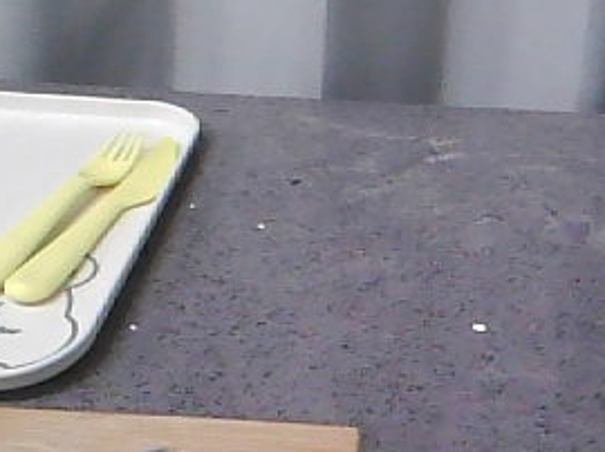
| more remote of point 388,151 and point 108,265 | point 388,151 |
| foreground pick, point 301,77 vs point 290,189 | point 290,189 |
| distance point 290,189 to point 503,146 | 14 centimetres |
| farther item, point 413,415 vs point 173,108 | point 173,108 |
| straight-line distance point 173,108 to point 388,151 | 13 centimetres |
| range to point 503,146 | 66 centimetres |
